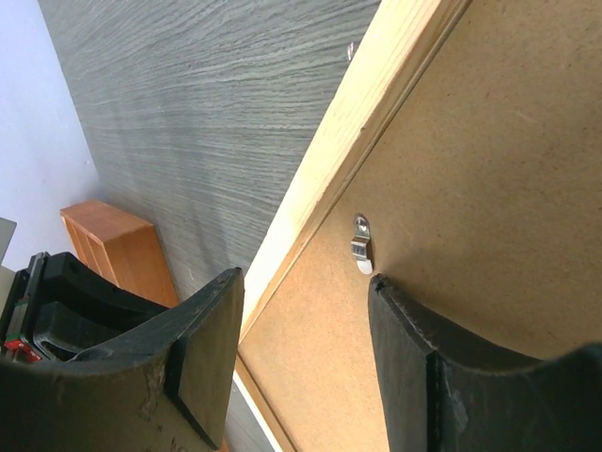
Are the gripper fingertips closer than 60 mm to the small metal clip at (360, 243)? Yes
